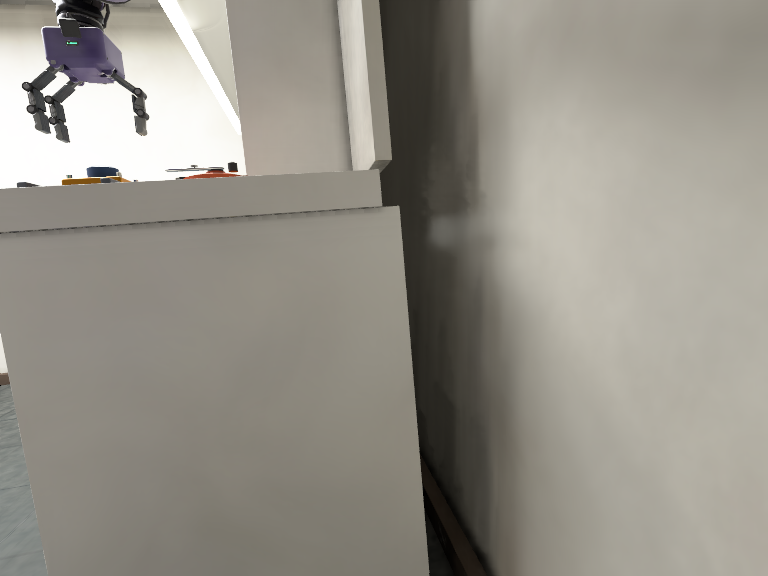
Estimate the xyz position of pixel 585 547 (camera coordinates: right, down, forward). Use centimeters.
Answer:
(25.8, 33.2, 49.4)

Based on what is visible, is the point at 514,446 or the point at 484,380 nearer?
the point at 514,446

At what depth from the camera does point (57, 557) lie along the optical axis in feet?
1.940

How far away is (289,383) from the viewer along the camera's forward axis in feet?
2.084

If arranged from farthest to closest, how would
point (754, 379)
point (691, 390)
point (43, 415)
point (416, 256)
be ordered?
1. point (416, 256)
2. point (43, 415)
3. point (691, 390)
4. point (754, 379)

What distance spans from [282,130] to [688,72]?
793mm

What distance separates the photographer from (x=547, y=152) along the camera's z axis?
1.591 ft

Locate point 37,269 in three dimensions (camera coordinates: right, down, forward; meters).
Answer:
(-0.496, -0.026, 0.552)

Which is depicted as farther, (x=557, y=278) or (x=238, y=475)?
(x=238, y=475)

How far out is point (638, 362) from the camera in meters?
0.380

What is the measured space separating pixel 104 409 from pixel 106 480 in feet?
0.370

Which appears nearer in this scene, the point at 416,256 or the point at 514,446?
the point at 514,446

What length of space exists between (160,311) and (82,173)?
3.218m

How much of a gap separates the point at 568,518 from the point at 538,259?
35.4cm

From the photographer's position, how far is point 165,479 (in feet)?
2.005

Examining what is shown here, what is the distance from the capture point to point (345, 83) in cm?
91.1

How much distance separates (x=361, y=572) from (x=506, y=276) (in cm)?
58.1

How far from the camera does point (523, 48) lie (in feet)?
1.677

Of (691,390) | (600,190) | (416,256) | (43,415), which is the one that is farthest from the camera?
(416,256)

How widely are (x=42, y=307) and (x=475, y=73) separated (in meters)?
0.762

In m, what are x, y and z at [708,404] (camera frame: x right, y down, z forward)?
(0.265, 0.095, 0.315)

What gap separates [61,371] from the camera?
570 mm

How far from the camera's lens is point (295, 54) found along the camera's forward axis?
89.5 cm
